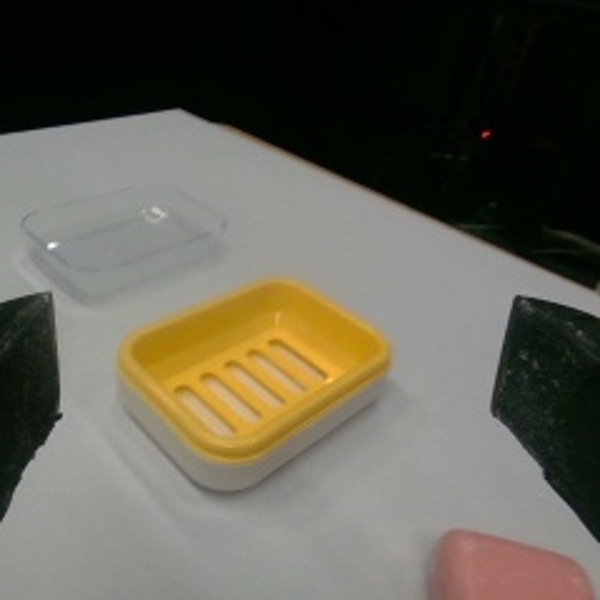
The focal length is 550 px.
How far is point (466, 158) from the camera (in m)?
1.722
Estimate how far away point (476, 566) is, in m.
0.196
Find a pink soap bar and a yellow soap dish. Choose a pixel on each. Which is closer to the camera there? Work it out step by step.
Pink soap bar: pixel (488, 568), depth ≈ 19.5 cm
Yellow soap dish: pixel (251, 371), depth ≈ 30.0 cm
Comparison: 19.5 < 30.0
Closer to the camera: pink soap bar
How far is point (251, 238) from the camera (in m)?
0.448
